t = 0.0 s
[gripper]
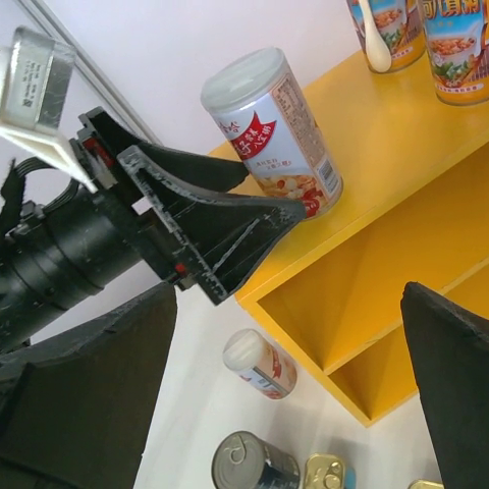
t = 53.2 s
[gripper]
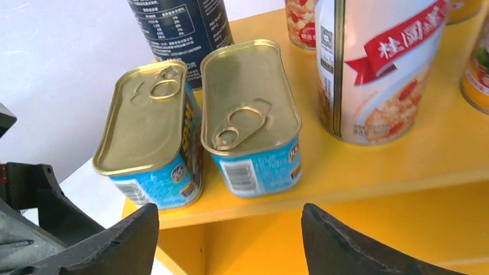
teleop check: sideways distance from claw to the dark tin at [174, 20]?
4.1cm left.
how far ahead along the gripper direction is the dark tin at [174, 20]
15.4cm.
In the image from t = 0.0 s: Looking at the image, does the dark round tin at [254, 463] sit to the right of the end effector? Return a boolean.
False
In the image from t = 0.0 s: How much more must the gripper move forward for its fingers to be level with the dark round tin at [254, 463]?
Roughly 1.1cm ahead of the tips.
